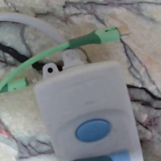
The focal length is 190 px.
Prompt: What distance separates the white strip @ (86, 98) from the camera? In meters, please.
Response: 0.103 m

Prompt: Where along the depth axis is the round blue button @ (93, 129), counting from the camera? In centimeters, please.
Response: 10.6 cm

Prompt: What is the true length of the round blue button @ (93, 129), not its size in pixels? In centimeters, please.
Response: 2.1 cm

